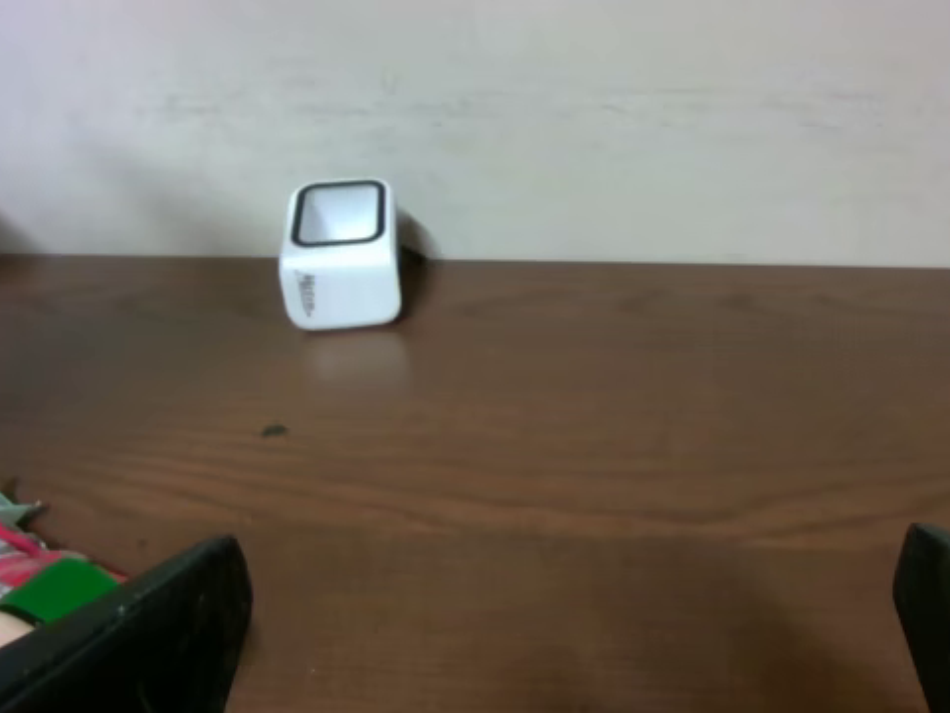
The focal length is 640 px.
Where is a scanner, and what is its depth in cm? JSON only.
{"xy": [341, 252], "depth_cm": 48.6}
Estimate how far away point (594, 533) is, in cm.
32.2
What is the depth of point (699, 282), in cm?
56.8
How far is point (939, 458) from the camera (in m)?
0.36
